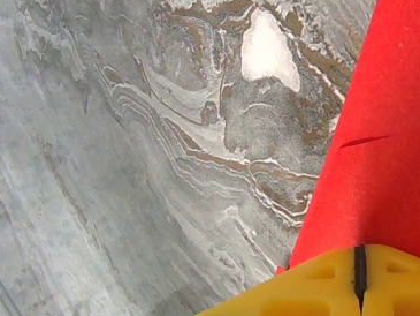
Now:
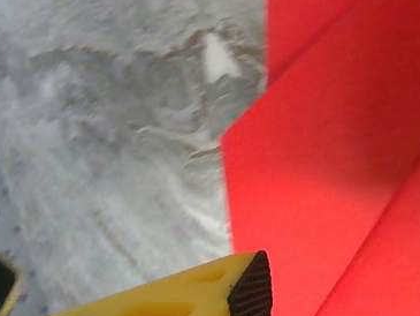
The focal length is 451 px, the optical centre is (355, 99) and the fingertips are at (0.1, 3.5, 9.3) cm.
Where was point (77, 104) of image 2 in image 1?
[39, 13]
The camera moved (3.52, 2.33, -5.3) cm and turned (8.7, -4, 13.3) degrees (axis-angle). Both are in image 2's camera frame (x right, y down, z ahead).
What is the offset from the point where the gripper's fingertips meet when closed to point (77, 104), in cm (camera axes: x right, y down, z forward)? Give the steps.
Match in image 1: (39, 13)
Lens distortion: small
Corrected for the turn = (39, 13) rotated by (-8.7, 4, -13.3) degrees = (82, 151)
Disparity in y = 151 − 104 = 47 px
Pixels from centre = 151 − 99 = 52 px
Depth = (focal length × move down − pixels from centre × move ahead) ÷ disparity = (451 × 2.33 − 52 × (-5.3)) ÷ 47 = (1050.83 − (-275.6)) ÷ 47 = 1326.43 ÷ 47 = 28.2 cm
Right of the camera ≈ -17.6 cm
Down from the camera ≈ 0.3 cm
Offset = (right, down, depth) − fingertips = (-17.6, 0.3, 28.2) − (0.1, 3.5, 9.3) = (-17.7, -3.2, 18.9) cm
Between the fingers? no
